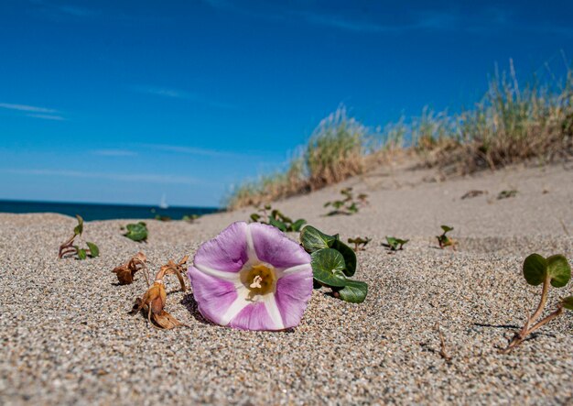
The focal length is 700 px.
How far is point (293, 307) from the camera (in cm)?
24.7
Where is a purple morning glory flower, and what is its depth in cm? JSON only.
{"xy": [252, 278], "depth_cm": 25.7}
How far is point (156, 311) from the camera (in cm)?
24.3
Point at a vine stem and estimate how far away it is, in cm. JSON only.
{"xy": [535, 317], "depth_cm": 24.3}
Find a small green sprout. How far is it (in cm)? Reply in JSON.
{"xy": [548, 279], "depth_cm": 25.0}
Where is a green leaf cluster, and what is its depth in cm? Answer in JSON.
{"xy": [333, 264], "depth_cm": 28.3}
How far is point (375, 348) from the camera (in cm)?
23.9
